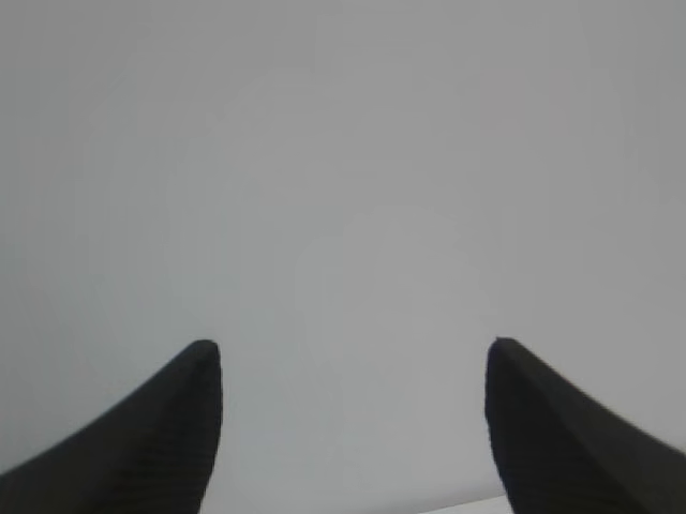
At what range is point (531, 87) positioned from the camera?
568mm

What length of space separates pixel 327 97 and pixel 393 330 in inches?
10.63

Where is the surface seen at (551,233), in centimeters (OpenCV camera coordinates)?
(23.8, -0.6, 60.6)

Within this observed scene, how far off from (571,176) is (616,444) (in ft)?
1.87

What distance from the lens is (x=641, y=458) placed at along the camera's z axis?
73 millimetres

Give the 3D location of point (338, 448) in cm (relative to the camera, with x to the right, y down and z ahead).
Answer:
(-0.6, 25.1, 63.6)

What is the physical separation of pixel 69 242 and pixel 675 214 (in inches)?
26.47

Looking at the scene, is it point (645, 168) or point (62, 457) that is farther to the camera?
point (645, 168)

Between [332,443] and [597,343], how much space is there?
1.119 feet

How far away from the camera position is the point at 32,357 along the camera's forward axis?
569mm

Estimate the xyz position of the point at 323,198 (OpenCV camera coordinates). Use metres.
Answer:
(-0.021, -0.044, 0.567)

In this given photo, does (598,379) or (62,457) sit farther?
(598,379)

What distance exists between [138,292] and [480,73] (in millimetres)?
432

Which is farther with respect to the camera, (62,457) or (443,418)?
(443,418)

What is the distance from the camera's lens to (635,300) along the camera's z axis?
2.082ft

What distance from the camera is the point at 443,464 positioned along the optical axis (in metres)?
0.66

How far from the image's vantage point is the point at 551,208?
59.9 cm

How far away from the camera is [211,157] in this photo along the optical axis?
1.789 feet

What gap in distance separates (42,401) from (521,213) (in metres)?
0.57

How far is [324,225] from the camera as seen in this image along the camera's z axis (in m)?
0.57

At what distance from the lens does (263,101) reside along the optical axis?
53.9cm
